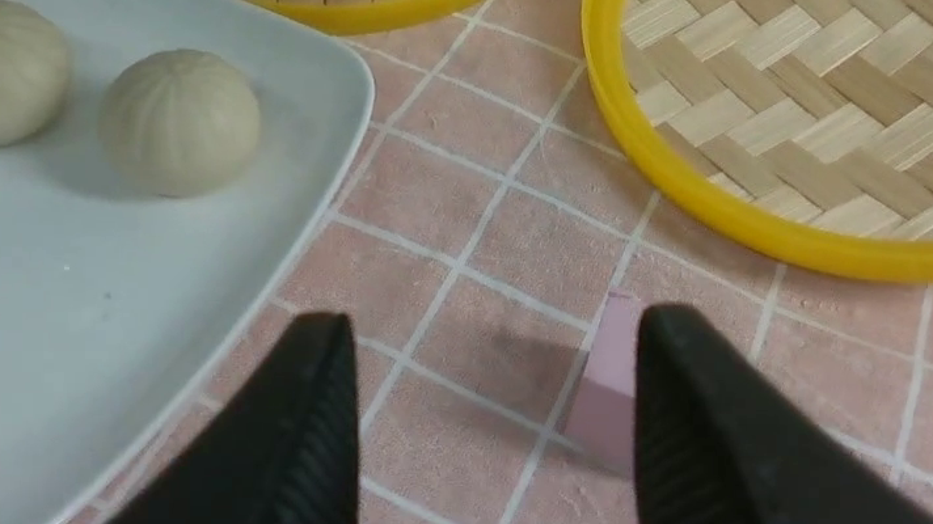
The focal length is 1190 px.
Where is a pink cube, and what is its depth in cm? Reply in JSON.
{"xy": [604, 404], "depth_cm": 33.0}
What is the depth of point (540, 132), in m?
0.439
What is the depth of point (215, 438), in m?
0.090
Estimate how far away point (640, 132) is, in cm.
42.9
